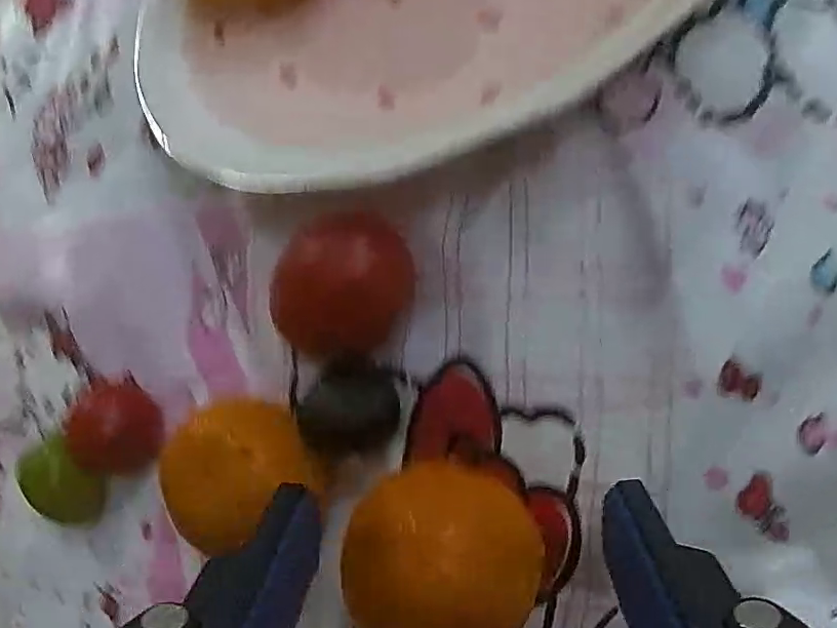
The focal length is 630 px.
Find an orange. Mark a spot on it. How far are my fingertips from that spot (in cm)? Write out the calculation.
Where the fingertips would meet: pixel (466, 511), depth ~ 12.9 cm
Orange: pixel (443, 549), depth ~ 11.1 cm
Forward = object depth - fingertip depth = 11.1 - 12.9 = -1.8 cm
Right of the fingertips ~ -0.4 cm
Down from the fingertips ~ 0.2 cm
Straight-line distance = sqrt(forward**2 + right**2 + down**2) = sqrt((-1.8)**2 + (-0.4)**2 + 0.2**2) = 1.9 cm
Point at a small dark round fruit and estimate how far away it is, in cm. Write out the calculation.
Pixel: (352, 410)
Opposite edges: (295, 411), (400, 402)
Span in pixels = sqrt((400 - 295)**2 + (411 - 402)**2) = 105 px
Real span ~ 2.6 cm
Depth = focal length * real span / span in pixels = 630 * 2.6 / 105 = 15.6 cm
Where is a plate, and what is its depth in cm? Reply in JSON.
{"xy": [454, 30], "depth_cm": 16.2}
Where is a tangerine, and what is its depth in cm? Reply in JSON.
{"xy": [227, 461], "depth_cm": 13.6}
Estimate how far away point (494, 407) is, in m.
0.140
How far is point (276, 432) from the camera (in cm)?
14.3
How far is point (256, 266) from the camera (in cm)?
17.4
